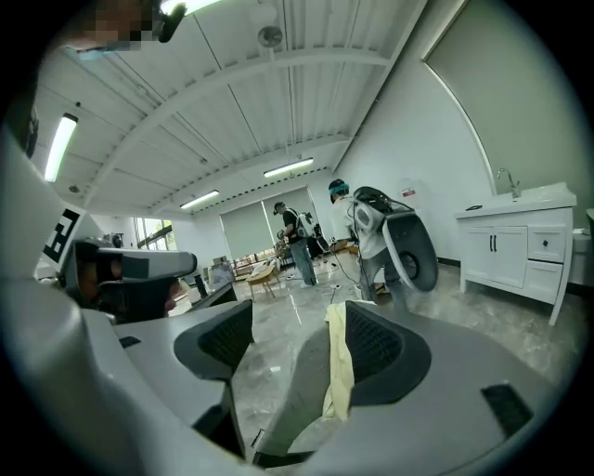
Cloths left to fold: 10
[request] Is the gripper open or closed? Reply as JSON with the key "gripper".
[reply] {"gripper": "open"}
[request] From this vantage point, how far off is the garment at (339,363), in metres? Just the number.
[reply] 0.24
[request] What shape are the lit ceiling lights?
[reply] The lit ceiling lights are long, narrow bars.
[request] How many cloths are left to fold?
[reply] 10 cloths
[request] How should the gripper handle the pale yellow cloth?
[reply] Pinch it gently, avoid snagging
